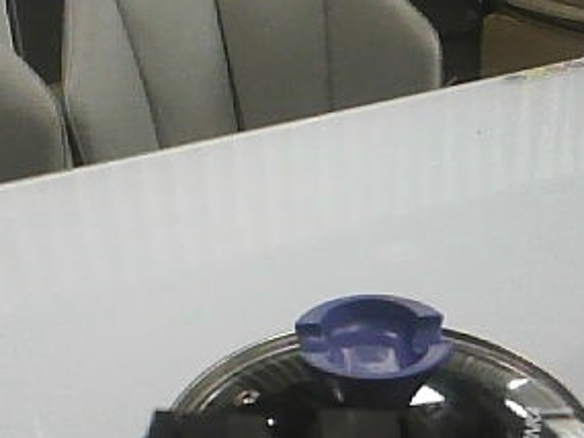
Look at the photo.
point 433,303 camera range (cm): 66.7
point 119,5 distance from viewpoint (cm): 120.2
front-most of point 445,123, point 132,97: point 445,123
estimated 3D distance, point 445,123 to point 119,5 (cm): 44.4
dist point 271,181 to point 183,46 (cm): 43.3
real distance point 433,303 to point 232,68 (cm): 69.9
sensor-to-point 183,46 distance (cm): 125.2
